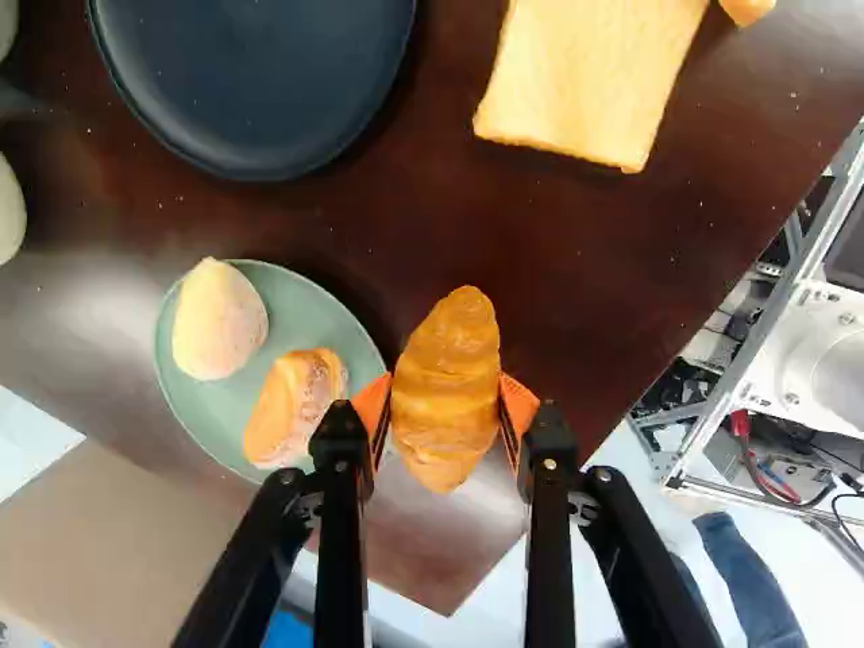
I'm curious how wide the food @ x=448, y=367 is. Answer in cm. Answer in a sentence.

Width-wise, the food @ x=448, y=367 comes in at 6 cm.

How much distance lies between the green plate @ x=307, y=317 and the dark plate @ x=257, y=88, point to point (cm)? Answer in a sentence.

The estimated distance from the dark plate @ x=257, y=88 to the green plate @ x=307, y=317 is 18 cm.

